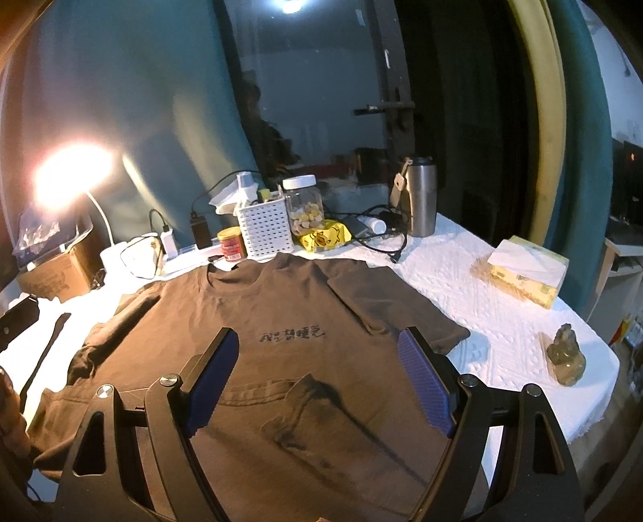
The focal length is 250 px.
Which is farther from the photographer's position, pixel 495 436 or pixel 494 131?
pixel 494 131

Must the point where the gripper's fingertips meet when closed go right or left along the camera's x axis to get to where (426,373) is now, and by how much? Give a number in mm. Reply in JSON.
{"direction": "right", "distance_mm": 38}

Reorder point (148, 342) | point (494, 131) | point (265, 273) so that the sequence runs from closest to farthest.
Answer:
point (148, 342), point (265, 273), point (494, 131)

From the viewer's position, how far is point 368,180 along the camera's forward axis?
66.4cm

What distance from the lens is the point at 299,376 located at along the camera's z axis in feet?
0.771

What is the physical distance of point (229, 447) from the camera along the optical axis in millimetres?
160

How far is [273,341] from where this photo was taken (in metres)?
0.286

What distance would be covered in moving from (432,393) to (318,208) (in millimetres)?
436

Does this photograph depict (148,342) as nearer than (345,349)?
No

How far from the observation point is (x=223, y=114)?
1.280 feet

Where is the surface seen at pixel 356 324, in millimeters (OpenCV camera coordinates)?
(43, 73, 280)

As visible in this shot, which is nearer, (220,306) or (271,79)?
(220,306)

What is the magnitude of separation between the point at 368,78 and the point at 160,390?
688 mm

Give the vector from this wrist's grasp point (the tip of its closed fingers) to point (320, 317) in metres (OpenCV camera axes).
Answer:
(0.001, 0.034, 0.179)

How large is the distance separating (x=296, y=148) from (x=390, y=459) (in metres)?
0.618

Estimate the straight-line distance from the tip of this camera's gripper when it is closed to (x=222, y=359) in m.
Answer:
0.056

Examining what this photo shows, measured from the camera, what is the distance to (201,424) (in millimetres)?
63

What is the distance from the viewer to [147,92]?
1.037ft

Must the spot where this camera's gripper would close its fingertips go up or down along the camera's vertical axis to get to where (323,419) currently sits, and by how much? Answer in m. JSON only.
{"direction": "down", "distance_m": 0.096}

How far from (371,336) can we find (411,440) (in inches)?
4.93

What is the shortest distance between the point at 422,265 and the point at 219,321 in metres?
0.331

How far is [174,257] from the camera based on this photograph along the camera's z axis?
503mm

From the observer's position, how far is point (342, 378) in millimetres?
226

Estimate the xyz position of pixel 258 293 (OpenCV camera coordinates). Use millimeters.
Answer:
(-95, 49, 377)

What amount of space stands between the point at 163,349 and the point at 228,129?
0.405 metres

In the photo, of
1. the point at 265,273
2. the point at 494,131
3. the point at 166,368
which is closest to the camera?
the point at 166,368

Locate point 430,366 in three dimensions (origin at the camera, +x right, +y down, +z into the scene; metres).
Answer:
(0.040, 0.038, 0.078)
